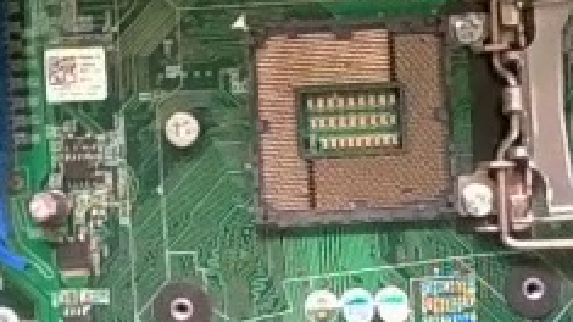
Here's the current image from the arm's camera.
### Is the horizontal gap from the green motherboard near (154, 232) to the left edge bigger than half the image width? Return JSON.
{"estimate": "no"}

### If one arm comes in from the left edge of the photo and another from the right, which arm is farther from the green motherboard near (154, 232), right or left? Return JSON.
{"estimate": "right"}

